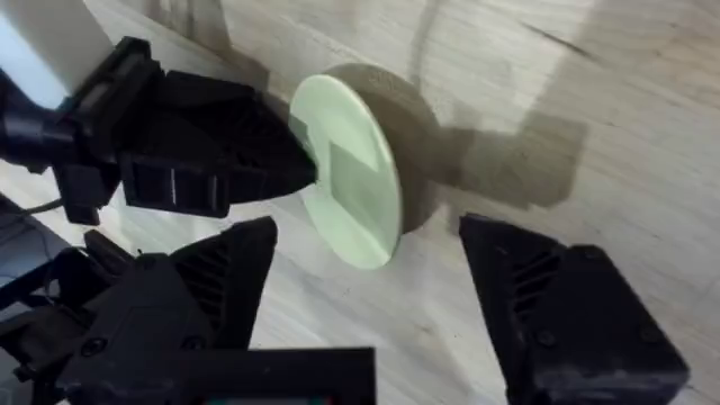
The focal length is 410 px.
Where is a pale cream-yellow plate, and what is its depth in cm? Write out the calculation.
Pixel: (353, 197)
Edges: (333, 77), (362, 267)
Size in pixels = √((362 − 333)² + (267 − 77)²) = 192 px
Physical size ≈ 11.2 cm
Depth = focal length × physical size / size in pixels = 410 × 11.2 / 192 = 23.9 cm
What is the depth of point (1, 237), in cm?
218.7
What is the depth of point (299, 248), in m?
0.327
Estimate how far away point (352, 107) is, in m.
0.207
